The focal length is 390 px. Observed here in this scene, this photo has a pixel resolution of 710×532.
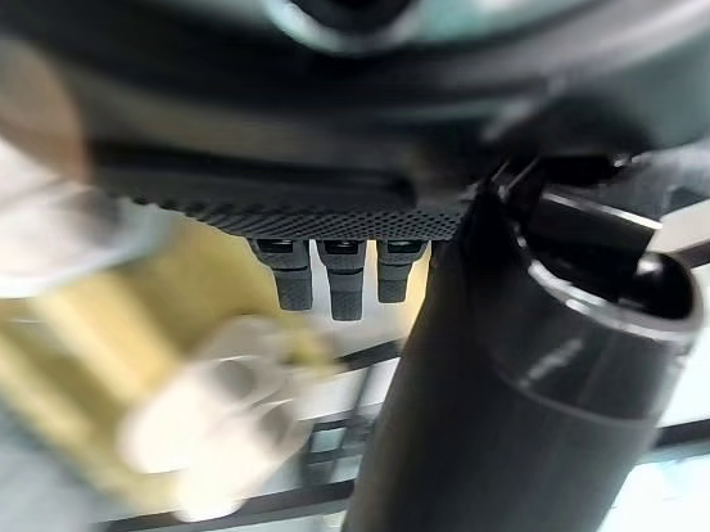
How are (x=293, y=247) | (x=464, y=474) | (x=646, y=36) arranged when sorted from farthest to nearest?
(x=293, y=247) > (x=464, y=474) > (x=646, y=36)

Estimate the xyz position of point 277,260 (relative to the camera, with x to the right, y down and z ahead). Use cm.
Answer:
(-2.6, -0.2, 13.7)

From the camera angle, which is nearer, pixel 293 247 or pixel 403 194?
pixel 403 194

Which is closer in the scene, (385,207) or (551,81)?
(551,81)

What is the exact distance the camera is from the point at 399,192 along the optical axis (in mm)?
63

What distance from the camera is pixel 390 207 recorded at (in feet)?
0.224

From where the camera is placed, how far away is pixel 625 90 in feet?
0.149

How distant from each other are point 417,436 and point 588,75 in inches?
2.33

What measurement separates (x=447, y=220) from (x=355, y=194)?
2.8cm

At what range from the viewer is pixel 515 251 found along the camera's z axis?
54 millimetres

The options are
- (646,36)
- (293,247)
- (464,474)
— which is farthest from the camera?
(293,247)

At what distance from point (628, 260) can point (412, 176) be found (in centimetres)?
3.5

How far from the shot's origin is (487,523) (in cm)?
6.2

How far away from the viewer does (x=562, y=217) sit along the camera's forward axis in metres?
0.055

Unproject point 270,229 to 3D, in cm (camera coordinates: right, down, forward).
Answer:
(-2.0, -0.9, 9.6)

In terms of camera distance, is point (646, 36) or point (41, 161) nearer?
point (646, 36)

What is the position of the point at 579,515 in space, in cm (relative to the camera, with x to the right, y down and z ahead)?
(3.7, 4.1, 6.0)

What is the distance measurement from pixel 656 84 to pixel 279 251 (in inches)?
4.15

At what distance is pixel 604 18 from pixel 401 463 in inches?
2.83

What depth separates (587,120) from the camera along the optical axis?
4.9 cm

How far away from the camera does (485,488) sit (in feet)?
0.199

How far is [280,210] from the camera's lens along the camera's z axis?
8.2 centimetres

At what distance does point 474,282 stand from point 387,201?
20mm
